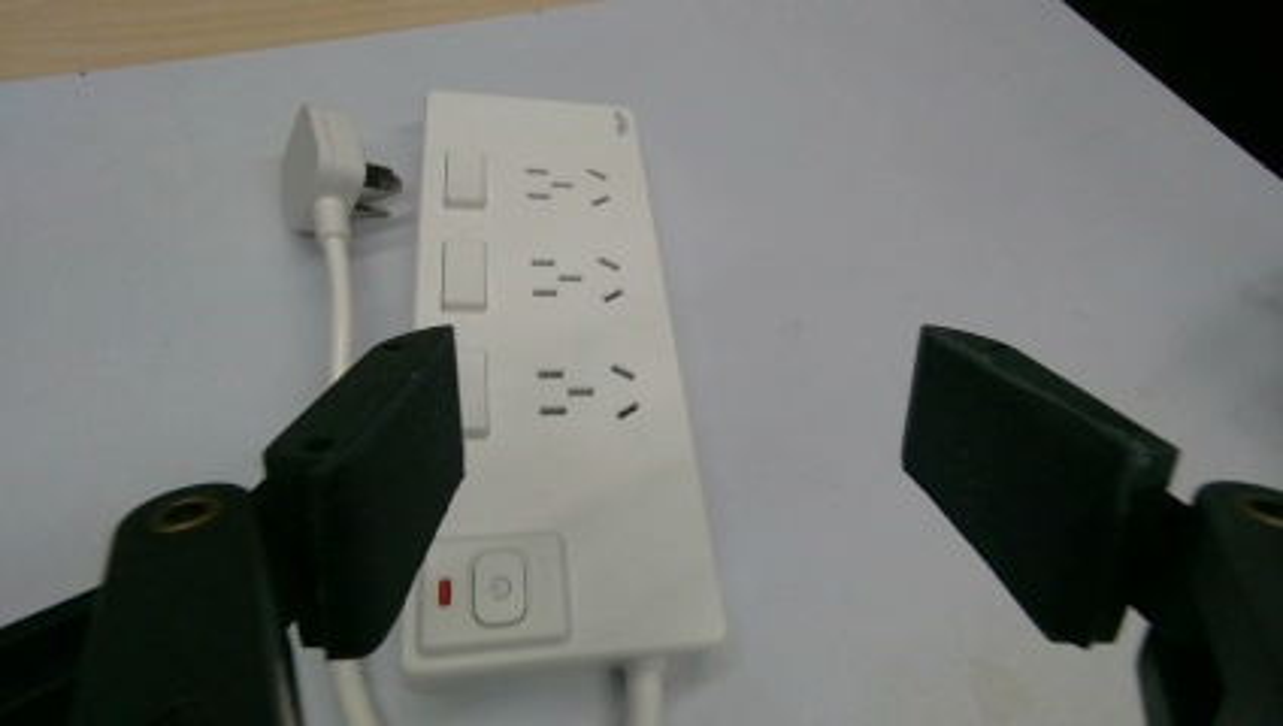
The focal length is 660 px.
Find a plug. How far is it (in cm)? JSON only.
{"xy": [337, 186], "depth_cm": 22.2}
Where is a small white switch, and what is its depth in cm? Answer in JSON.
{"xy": [464, 161], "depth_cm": 24.4}
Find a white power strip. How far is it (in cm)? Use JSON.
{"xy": [567, 579], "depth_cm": 17.7}
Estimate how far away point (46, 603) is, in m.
0.17
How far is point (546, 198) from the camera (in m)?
0.25
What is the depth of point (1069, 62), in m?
0.45
